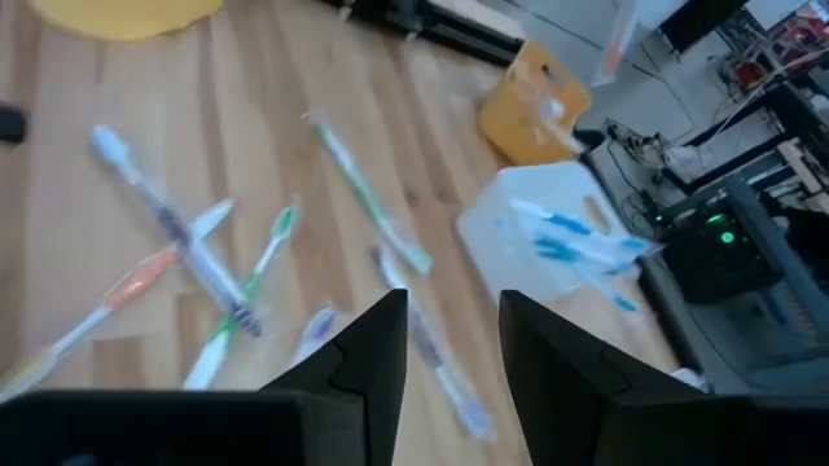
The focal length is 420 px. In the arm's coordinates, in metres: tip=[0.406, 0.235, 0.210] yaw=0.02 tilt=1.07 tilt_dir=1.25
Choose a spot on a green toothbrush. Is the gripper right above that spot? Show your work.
Green toothbrush: pixel (214, 351)
Spot straight below the gripper: (250, 436)
Gap right in the image: about -0.035 m
Gap up in the image: about 0.046 m
Image right, in the arm's axes = (cos(yaw), sin(yaw)) = (cos(0.02), sin(0.02)) = (1.000, 0.020)
Image up, in the arm's axes = (-sin(yaw), cos(yaw)) = (-0.020, 1.000)
Move = gap right * image right + gap up * image up = -0.035 * (1.000, 0.020) + 0.046 * (-0.020, 1.000) = (-0.036, 0.045) m
New position = tip + move = (0.406, 0.235) + (-0.036, 0.045) = (0.370, 0.280) m
Distance to move = sqrt((-0.036)^2 + 0.045^2) = 0.058 m
Lined up (within 0.02 m)? 0.058 >= 0.02, so no
